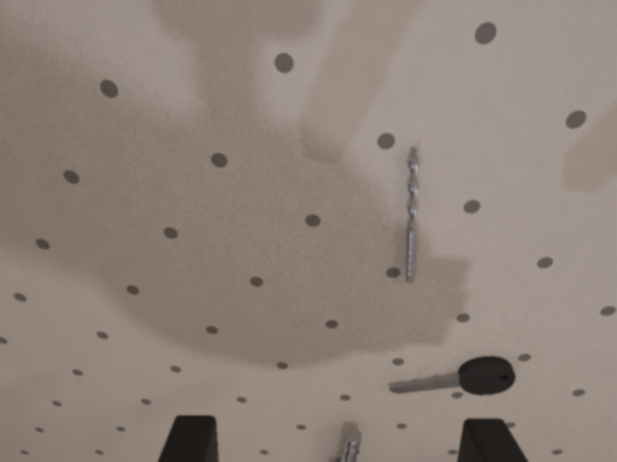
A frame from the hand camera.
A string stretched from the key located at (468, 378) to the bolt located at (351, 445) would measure 67 mm.
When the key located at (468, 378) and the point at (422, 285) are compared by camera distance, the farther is the key located at (468, 378).
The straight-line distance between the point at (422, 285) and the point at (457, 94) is 70 mm.
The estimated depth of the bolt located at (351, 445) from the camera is 202 mm.
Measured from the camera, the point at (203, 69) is 114 mm away.
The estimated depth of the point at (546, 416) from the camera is 195 mm.
